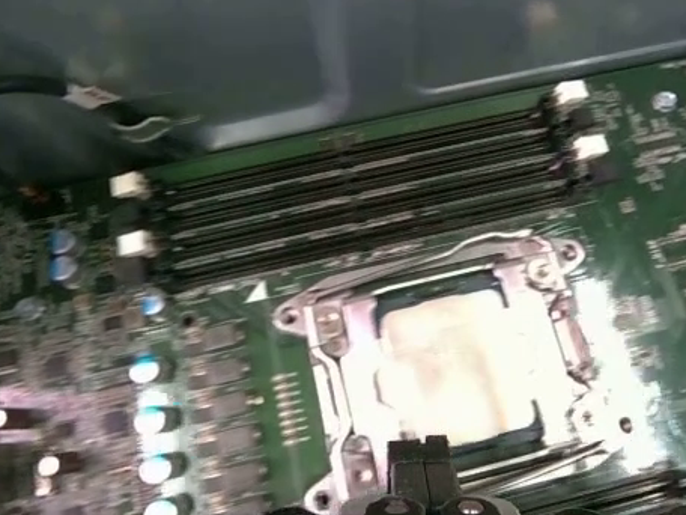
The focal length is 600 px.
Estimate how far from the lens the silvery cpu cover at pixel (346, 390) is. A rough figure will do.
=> The camera is 18 centimeters from the silvery cpu cover at pixel (346, 390).
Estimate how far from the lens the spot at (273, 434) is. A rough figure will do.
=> The camera is 19 centimeters from the spot at (273, 434).
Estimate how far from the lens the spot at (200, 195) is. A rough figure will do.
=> The camera is 20 centimeters from the spot at (200, 195).
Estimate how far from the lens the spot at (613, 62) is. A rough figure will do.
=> The camera is 21 centimeters from the spot at (613, 62).
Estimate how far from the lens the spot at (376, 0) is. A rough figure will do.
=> The camera is 15 centimeters from the spot at (376, 0).
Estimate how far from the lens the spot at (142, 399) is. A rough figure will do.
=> The camera is 19 centimeters from the spot at (142, 399).
